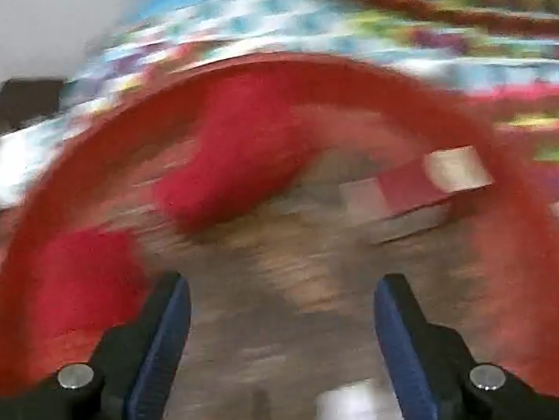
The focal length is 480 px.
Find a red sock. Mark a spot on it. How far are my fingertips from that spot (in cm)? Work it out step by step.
Where the fingertips would meet: at (279, 278), depth ~ 13.1 cm
Red sock: at (256, 145), depth ~ 26.3 cm
Forward = object depth - fingertip depth = 26.3 - 13.1 = 13.2 cm
Right of the fingertips ~ -1.3 cm
Down from the fingertips ~ -3.9 cm
Total distance = sqrt(forward**2 + right**2 + down**2) = sqrt(13.2**2 + (-1.3)**2 + (-3.9)**2) = 13.8 cm
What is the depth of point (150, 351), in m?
0.084
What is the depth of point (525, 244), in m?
0.238
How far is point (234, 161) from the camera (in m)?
0.255
